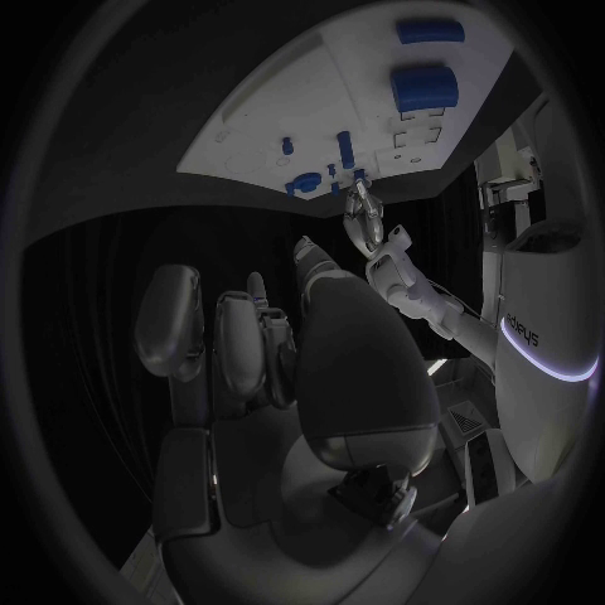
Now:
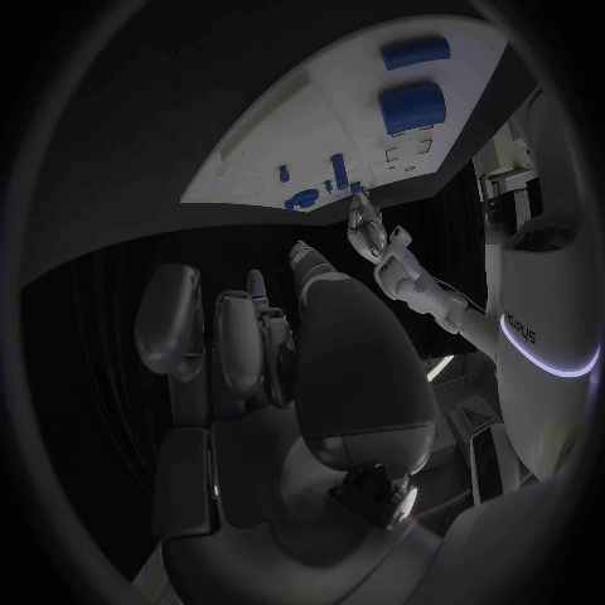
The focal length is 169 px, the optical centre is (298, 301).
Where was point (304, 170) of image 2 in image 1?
[309, 145]
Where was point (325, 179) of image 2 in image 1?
[329, 162]
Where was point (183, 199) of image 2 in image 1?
[179, 168]
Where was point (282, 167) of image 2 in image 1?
[286, 138]
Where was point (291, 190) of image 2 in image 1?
[293, 172]
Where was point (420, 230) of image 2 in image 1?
[419, 233]
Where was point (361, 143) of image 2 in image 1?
[369, 124]
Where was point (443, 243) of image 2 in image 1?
[441, 247]
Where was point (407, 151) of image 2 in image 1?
[415, 138]
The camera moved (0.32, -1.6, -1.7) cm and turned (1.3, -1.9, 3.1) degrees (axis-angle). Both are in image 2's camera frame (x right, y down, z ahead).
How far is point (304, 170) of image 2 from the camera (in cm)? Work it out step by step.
Match in image 1: (309, 145)
Lens distortion: too large to triangulate
Estimated depth ≈ 21.7 cm
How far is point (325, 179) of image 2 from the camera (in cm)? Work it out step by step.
Match in image 1: (329, 162)
Lens distortion: too large to triangulate
Estimated depth ≈ 29.8 cm
